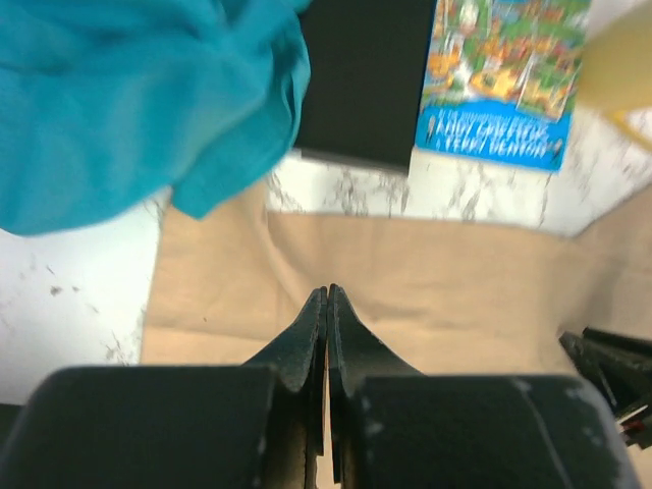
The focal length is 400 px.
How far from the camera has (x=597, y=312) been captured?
389mm

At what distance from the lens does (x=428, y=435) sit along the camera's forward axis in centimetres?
3.0

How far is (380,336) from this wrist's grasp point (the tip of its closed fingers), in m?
0.223

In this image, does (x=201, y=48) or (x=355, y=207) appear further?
(x=355, y=207)

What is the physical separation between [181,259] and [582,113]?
1.242 feet

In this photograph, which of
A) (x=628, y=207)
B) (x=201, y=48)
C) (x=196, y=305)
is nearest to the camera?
(x=201, y=48)

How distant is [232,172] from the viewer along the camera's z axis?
0.272m

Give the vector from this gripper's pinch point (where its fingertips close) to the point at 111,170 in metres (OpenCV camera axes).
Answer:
(-0.139, -0.067, 0.103)

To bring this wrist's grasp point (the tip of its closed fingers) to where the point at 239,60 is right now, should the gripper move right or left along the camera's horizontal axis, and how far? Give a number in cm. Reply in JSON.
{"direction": "left", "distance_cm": 5.4}

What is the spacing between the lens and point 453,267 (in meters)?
0.362

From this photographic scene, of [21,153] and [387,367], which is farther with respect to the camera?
[21,153]

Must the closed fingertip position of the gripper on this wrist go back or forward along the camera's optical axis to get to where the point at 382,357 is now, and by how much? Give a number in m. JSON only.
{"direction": "back", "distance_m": 0.065}

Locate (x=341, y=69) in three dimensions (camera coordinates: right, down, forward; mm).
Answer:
(8, -136, 306)

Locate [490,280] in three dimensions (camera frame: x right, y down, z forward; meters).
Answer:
(0.147, 0.032, 0.368)

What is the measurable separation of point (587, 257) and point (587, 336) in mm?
76

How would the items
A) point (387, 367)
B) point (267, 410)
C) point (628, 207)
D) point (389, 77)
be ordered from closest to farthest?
point (267, 410) → point (387, 367) → point (389, 77) → point (628, 207)

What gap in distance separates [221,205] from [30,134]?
0.132 metres

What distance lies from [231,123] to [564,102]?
0.892 ft

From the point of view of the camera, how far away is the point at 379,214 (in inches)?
13.68

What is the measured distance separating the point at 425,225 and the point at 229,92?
0.648 ft

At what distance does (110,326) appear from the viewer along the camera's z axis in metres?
0.326

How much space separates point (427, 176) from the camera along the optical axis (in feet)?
1.147

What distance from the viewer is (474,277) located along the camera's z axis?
0.366m

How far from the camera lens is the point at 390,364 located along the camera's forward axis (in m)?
0.080

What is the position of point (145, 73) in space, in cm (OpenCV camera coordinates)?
(-10.8, -10.0, 22.9)

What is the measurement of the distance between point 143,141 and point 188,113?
0.034 m
